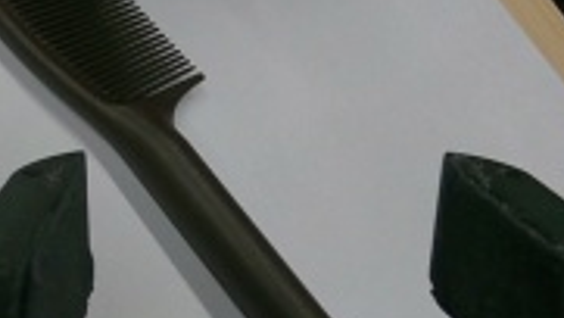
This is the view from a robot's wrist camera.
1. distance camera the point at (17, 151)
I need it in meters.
0.190 m
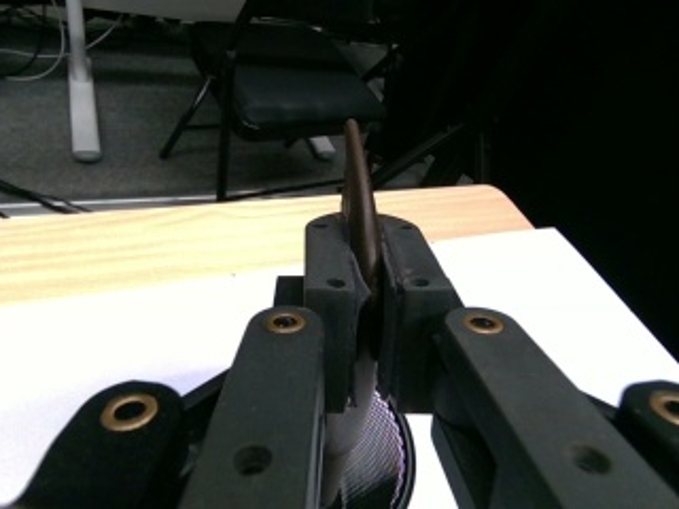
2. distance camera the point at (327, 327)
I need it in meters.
0.084 m
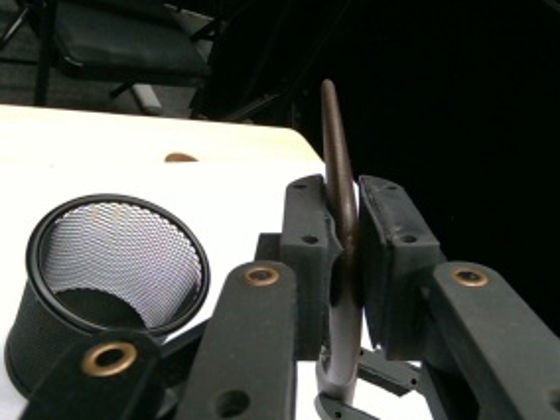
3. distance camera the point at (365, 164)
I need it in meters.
1.371 m
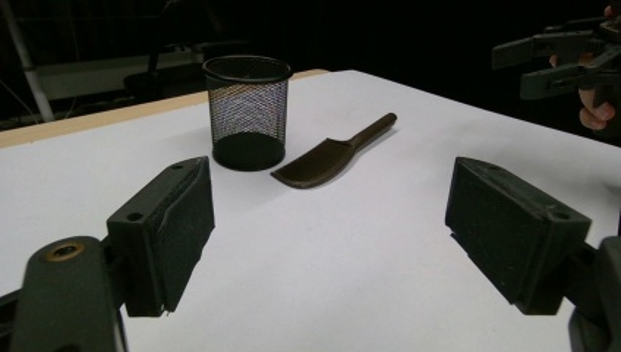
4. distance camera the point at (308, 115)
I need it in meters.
0.479 m
